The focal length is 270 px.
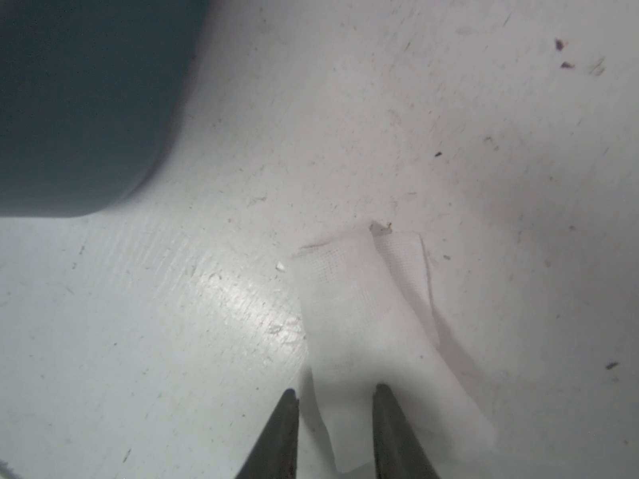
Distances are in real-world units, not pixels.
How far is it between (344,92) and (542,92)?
6.5 centimetres

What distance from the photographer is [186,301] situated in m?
0.103

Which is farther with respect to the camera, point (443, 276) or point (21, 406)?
point (21, 406)

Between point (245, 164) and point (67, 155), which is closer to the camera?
point (67, 155)

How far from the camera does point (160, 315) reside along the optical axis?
0.344 feet

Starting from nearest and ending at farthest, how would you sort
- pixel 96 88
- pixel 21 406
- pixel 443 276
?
pixel 96 88 < pixel 443 276 < pixel 21 406

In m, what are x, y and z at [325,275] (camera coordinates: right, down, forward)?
(0.002, 0.011, 0.090)

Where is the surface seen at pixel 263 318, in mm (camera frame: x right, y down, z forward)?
(-21, 28, 99)

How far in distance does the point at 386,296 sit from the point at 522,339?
0.155 ft

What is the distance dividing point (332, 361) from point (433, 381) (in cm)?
3.3

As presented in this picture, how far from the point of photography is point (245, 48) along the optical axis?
10.3 centimetres

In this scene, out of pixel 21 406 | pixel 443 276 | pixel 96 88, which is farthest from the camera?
pixel 21 406

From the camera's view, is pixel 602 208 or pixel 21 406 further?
pixel 21 406

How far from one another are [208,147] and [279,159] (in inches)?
1.13

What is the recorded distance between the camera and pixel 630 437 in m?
0.083

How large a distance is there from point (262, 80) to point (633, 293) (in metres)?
0.141

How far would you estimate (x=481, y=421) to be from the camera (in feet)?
0.286

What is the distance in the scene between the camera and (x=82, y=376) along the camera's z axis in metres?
0.109

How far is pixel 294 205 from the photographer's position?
99mm

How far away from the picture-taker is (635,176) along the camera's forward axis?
0.086 meters

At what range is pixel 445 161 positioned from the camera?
0.093m

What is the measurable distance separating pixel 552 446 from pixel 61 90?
17.0cm

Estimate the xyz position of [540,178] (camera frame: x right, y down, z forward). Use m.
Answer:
(0.073, -0.019, 0.089)
